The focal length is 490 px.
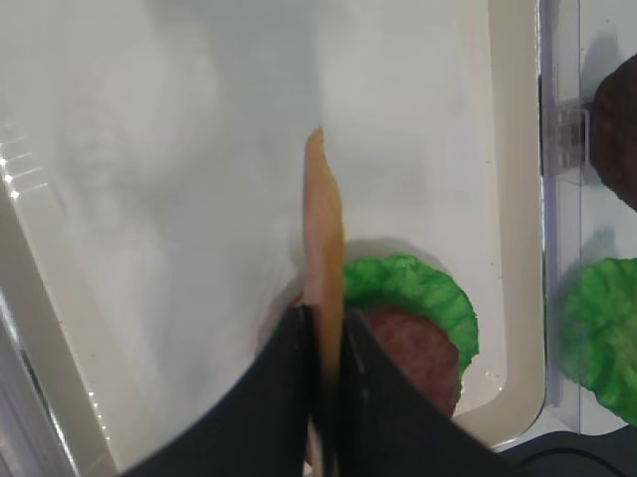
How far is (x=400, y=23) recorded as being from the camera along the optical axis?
228 mm

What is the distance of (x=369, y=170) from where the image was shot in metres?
0.244

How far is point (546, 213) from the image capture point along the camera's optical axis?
0.277m

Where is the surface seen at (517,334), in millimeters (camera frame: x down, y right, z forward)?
(70, 118, 293)

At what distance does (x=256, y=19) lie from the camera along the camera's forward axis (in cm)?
21.2

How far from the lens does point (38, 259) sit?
0.212 meters

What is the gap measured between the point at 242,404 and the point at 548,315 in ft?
0.892

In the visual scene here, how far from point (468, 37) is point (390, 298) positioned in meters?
0.134

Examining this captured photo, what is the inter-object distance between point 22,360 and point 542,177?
0.270m

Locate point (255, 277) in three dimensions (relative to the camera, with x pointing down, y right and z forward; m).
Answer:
(0.031, -0.032, 0.244)

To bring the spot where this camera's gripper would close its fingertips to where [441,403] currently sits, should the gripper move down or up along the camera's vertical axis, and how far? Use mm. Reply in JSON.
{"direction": "down", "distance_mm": 64}

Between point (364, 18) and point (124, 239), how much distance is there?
0.486 ft

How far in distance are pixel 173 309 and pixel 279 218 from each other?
6.7cm

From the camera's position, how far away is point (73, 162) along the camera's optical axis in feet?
0.680

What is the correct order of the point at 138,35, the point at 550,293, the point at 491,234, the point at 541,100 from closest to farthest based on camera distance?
the point at 138,35, the point at 541,100, the point at 491,234, the point at 550,293

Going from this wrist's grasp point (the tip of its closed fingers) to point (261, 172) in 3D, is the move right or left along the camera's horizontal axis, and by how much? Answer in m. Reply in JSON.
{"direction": "left", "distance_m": 0.029}

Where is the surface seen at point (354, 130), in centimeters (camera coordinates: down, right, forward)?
(-4.2, 1.7, 23.6)

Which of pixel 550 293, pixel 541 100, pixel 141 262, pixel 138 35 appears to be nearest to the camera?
pixel 138 35

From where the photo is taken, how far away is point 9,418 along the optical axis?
0.740 feet

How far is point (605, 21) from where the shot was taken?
0.827 feet

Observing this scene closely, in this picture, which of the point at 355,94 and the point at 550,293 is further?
the point at 550,293

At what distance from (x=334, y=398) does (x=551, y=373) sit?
0.269m

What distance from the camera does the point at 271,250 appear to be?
0.794 ft

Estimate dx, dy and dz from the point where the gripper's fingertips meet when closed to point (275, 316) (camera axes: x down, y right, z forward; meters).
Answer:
(0.024, -0.024, 0.131)

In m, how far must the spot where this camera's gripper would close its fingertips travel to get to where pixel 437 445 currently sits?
0.058

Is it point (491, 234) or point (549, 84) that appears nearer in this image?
point (549, 84)
